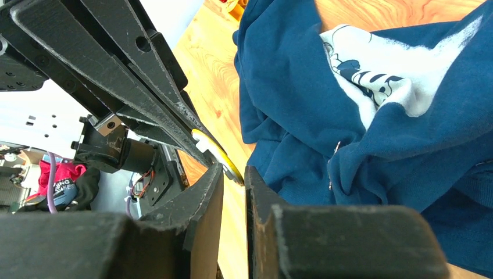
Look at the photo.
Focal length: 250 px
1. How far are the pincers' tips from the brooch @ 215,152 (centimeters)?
1.5
